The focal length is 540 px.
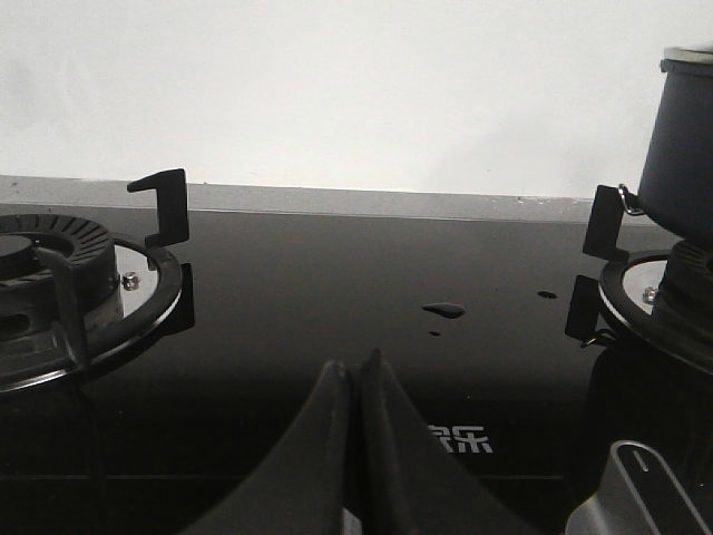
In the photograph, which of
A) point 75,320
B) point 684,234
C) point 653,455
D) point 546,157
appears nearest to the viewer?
point 653,455

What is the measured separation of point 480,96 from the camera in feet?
1.751

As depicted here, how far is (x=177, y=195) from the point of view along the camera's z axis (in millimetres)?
352

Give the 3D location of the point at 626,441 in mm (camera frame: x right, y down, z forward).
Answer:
(112, 83, 230)

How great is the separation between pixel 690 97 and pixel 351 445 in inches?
10.43

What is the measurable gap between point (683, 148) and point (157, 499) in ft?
0.936

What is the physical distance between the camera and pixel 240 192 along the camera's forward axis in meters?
0.531

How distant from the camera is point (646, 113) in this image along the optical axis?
0.548 m

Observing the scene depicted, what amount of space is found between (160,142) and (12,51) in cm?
14.4

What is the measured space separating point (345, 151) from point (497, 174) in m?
0.159

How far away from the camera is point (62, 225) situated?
324mm

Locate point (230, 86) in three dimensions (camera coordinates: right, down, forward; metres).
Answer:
(-0.120, -0.147, 0.515)

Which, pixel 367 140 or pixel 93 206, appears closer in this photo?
pixel 93 206

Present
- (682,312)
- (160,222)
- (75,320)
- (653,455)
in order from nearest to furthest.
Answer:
(653,455), (75,320), (682,312), (160,222)

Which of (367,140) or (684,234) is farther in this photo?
(367,140)

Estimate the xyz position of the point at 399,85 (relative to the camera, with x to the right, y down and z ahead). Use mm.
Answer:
(40, -151, 525)

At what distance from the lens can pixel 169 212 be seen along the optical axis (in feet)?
1.163

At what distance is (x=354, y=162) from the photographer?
0.551 metres

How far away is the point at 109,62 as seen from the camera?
1.640 ft

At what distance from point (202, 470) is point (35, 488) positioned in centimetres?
5.7

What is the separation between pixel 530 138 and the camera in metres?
0.552

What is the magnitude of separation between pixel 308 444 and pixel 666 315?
301 mm

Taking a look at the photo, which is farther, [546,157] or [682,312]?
[546,157]
